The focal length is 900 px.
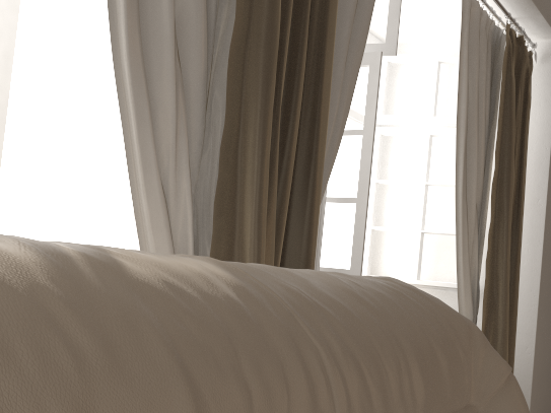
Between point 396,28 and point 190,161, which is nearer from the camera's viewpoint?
point 190,161

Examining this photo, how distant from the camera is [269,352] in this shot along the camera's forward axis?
104 centimetres

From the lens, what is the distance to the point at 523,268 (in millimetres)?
4793

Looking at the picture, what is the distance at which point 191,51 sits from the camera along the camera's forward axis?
7.04ft

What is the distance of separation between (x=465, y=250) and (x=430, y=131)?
1.09 meters

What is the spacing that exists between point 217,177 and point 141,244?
0.32 metres

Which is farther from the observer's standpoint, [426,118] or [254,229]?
[426,118]

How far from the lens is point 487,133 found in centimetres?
430

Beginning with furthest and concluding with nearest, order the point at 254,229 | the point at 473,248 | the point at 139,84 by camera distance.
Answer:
the point at 473,248, the point at 254,229, the point at 139,84

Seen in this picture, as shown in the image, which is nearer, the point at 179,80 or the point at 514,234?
the point at 179,80

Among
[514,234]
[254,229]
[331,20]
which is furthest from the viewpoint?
[514,234]

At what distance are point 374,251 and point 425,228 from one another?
33 centimetres

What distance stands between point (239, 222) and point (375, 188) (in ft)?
9.95

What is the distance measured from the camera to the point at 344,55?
2.81 metres

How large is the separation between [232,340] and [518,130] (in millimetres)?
3830

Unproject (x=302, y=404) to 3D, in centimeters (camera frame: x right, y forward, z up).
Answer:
(3, 105, -23)

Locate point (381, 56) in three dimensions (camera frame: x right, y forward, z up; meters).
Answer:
(0.41, 3.52, 0.59)

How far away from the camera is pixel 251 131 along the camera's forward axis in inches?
86.3

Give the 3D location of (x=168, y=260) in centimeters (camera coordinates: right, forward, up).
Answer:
(-13, 110, -7)

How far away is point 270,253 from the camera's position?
2268 mm

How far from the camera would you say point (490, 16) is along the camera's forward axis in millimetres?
4578

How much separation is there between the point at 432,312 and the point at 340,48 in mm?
1320

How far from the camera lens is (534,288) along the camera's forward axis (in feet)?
15.6
